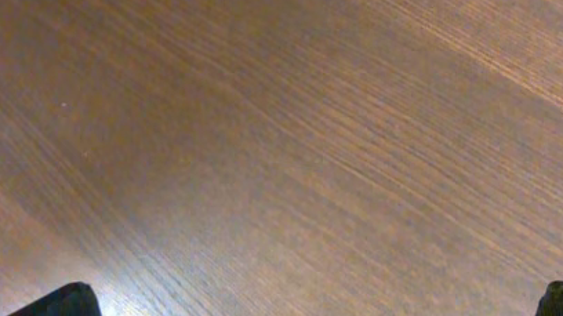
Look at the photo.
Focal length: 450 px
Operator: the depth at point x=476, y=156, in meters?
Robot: 0.285 meters
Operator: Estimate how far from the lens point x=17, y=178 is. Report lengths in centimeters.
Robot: 40.2 centimeters
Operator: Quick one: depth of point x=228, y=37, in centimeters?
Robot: 34.4 centimeters
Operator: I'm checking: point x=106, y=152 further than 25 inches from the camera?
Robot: no
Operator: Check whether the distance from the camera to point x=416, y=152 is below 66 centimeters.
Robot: yes
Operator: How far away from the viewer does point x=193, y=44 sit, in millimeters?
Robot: 354 millimeters
